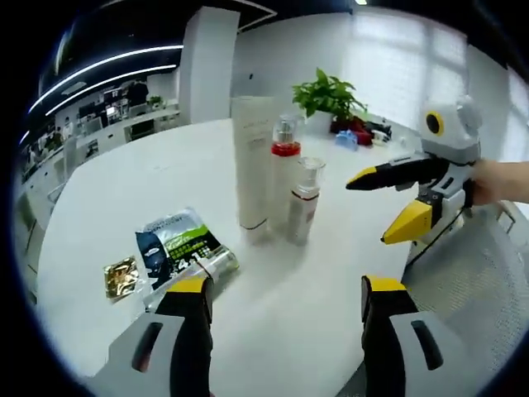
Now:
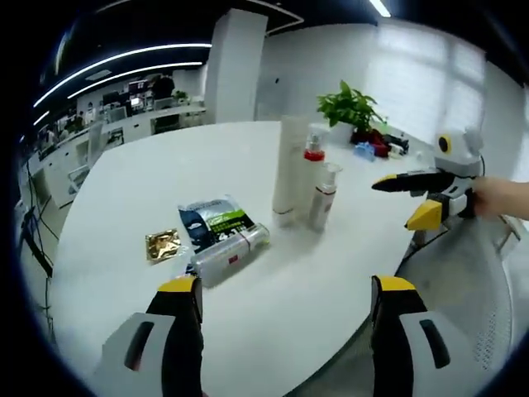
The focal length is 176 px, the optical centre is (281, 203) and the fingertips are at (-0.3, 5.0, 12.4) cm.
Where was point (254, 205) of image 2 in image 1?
[220, 218]
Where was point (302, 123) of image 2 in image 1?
[264, 107]
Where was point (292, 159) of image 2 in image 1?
[253, 156]
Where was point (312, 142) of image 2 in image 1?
[281, 132]
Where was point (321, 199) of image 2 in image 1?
[301, 206]
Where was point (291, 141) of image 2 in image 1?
[248, 131]
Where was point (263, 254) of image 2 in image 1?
[233, 282]
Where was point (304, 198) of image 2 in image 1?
[278, 205]
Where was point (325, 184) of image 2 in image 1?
[303, 186]
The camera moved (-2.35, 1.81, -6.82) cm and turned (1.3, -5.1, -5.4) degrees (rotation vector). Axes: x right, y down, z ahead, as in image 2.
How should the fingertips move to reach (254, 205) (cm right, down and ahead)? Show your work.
Same point in image 1: (220, 218)
Lens distortion: too large to triangulate
Depth by eye: about 35.6 cm
Right of the camera = (x - centre x) * depth / focal length = (254 - 281) * 35.6 / 176 = -5.5 cm
Down from the camera = (y - centre y) * depth / focal length = (205 - 203) * 35.6 / 176 = 0.4 cm
Offset = (right, down, depth) - fingertips = (-5.5, 0.4, 35.6) - (-0.3, 5.0, 12.4) = (-5.2, -4.6, 23.2) cm
If I closed now, would that point be between the fingertips? no
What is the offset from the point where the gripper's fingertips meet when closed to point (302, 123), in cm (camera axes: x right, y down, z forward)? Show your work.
Same point in image 1: (264, 107)
Lens distortion: too large to triangulate
Depth by eye: about 22.6 cm
Right of the camera: about 3.0 cm
Down from the camera: about -11.2 cm
Offset = (right, down, depth) - fingertips = (3.0, -11.2, 22.6) - (-0.3, 5.0, 12.4) = (3.3, -16.2, 10.2) cm
If I closed now, would that point be between the fingertips? no
